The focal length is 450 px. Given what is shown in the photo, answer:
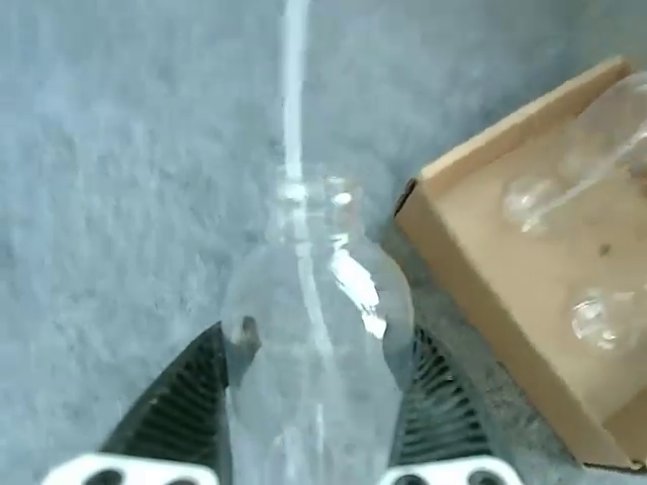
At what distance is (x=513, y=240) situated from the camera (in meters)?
0.248

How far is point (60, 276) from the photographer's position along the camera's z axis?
0.687ft

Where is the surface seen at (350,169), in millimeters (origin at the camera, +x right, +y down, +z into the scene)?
(8, -41, 250)

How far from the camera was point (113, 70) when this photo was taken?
0.817 feet

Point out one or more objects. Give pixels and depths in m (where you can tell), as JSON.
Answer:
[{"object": "dip tube", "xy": [293, 91], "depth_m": 0.262}, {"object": "clear bottle", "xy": [315, 303]}]

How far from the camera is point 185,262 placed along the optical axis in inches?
8.65

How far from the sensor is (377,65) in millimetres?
277

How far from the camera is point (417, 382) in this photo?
9.8 centimetres

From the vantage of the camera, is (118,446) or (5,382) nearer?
(118,446)

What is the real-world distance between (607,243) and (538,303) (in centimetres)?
6.0

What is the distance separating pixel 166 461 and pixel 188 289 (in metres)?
0.146

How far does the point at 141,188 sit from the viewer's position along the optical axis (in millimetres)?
229

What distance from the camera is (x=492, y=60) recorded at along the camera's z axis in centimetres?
29.2

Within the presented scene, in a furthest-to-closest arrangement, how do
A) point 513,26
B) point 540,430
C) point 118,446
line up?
point 513,26, point 540,430, point 118,446

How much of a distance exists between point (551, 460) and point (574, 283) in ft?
0.295

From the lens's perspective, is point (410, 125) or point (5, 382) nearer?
point (5, 382)

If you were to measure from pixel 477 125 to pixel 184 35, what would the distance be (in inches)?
7.04

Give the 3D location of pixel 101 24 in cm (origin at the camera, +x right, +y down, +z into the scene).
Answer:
(-13.1, -12.3, 25.7)
